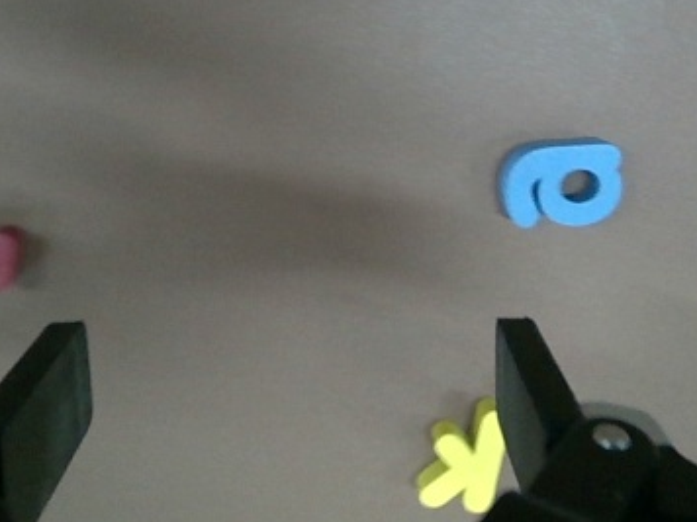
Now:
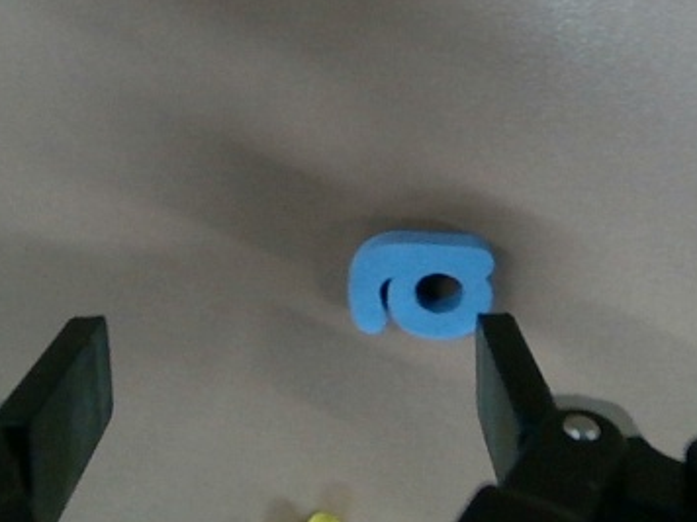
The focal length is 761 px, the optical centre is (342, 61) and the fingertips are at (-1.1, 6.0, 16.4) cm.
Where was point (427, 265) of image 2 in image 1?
[567, 163]
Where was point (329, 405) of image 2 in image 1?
[497, 293]
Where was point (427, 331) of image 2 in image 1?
[575, 220]
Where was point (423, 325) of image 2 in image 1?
[571, 215]
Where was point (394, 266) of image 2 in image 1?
[540, 168]
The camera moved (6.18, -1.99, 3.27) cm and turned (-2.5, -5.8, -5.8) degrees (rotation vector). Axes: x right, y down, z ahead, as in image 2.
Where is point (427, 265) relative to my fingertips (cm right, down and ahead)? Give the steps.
Match in image 1: (567, 163)
Lens distortion: small
Without the rotation = (567, 163) rotated by (2.5, 5.8, 5.8) degrees = (642, 159)
Shift in x = 642 - 427 = 215 px
Pixels from centre = 642 - 342 = 300 px
Depth = (focal length * move right - pixels from centre * move ahead) / shift = (761 * 6.18 - 300 * 3.27) / 215 = (4702.98 - 981) / 215 = 3721.98 / 215 = 17.3 cm
Right of the camera = (x - centre x) * depth / focal length = (427 - 342) * 17.3 / 761 = 1.9 cm
Down from the camera = (y - centre y) * depth / focal length = (265 - 61) * 17.3 / 761 = 4.6 cm
Offset = (right, down, depth) - fingertips = (1.9, 4.6, 17.3) - (-1.1, 6.0, 16.4) = (3.0, -1.4, 0.9) cm
If I closed now, would that point be between the fingertips? maybe
